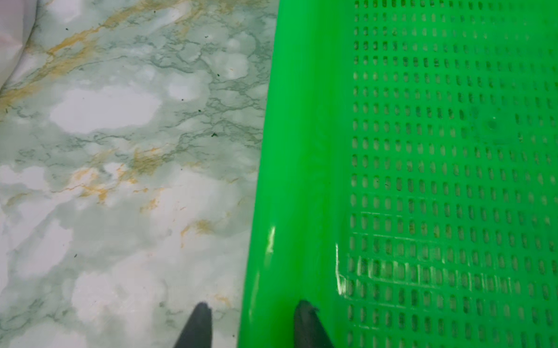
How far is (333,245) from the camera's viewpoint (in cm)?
19.2

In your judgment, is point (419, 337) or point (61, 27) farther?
point (61, 27)

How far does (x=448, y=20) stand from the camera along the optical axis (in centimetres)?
22.7

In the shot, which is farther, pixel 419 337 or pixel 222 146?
pixel 222 146

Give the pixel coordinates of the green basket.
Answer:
(266, 206)

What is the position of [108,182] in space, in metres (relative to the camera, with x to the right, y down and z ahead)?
(-0.117, 0.005, 0.208)

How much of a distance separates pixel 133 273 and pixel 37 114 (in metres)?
0.140

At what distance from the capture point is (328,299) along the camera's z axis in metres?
0.185

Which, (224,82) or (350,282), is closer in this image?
(350,282)

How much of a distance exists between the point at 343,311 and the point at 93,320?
14.5 centimetres

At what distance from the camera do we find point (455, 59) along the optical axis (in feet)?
0.720

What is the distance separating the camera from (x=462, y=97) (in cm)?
21.4

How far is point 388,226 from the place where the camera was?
196mm

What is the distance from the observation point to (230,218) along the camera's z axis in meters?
0.202

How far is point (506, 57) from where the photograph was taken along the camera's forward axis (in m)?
0.220

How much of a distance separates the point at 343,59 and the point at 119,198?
0.177m

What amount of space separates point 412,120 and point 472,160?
4.0 cm

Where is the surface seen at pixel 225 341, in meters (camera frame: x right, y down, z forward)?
(-0.031, 0.087, 0.186)
